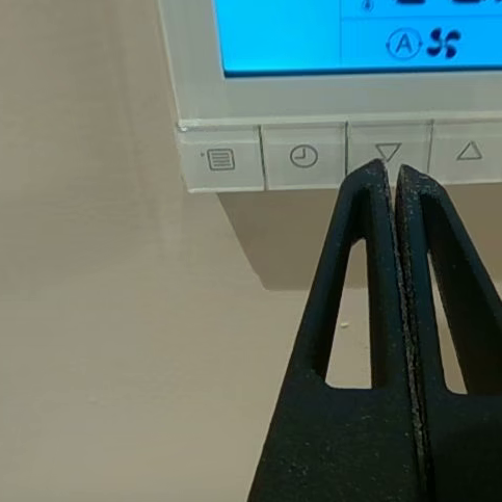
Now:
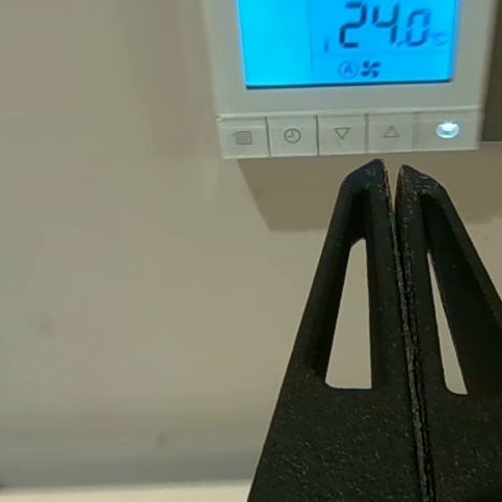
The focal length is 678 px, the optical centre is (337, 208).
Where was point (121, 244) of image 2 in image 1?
[43, 307]
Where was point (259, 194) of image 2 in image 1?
[250, 244]
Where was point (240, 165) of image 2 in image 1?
[221, 202]
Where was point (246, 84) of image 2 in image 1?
[225, 69]
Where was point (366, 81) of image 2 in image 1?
[433, 65]
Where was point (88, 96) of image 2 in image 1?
out of view
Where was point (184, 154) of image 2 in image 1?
[131, 178]
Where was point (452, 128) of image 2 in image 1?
out of view
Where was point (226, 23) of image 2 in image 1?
out of view
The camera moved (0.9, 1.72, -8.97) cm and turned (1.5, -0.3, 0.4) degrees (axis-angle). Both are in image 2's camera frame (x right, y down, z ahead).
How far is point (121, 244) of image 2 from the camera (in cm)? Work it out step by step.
In image 1: (43, 307)
Lens distortion: small
Corrected for the turn = (43, 307) rotated by (-1.5, 0.3, -0.4) degrees = (47, 327)
Disparity in y = 327 - 244 = 83 px
Pixels from centre = 327 - 208 = 119 px
Depth = (focal length · move down - pixels from centre · move ahead) / disparity = (678 · 1.72 - 119 · (-8.97)) / 83 = (1166.16 - (-1067.43)) / 83 = 2233.59 / 83 = 26.9 cm
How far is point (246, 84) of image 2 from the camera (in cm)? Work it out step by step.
In image 1: (225, 69)
Lens distortion: small
Corrected for the turn = (225, 69) rotated by (-1.5, 0.3, -0.4) degrees = (228, 88)
Disparity in x = 228 - 246 = -18 px
Pixels from centre = 228 - 337 = -109 px
Depth = (focal length · move right - pixels from centre · move ahead) / disparity = (678 · 0.9 - (-109) · (-8.97)) / (-18) = (610.2 - 977.73) / (-18) = -367.53 / (-18) = 20.4 cm
